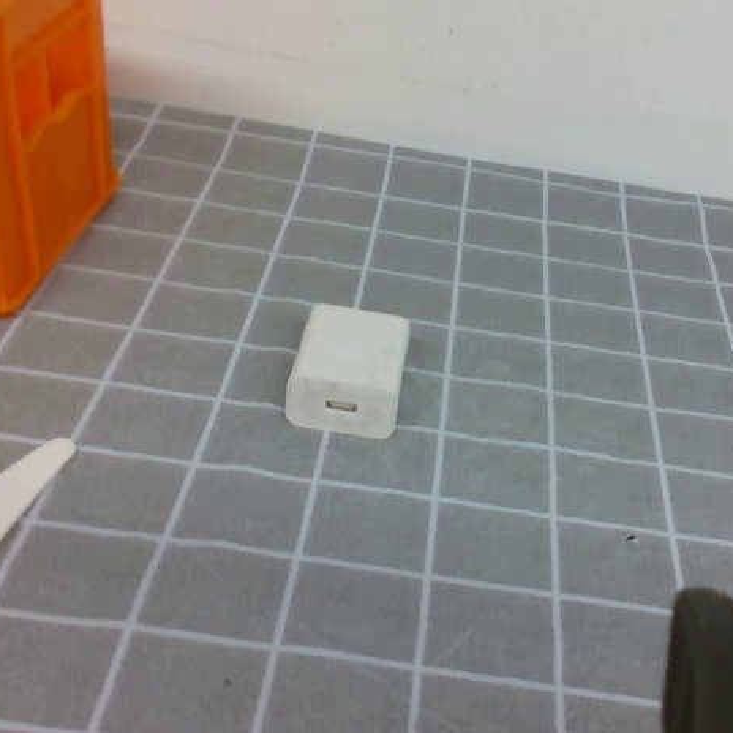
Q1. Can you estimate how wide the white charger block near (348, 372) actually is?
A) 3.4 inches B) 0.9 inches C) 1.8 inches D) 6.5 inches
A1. C

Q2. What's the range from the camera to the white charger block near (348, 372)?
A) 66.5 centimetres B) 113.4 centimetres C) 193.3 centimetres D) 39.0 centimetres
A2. D

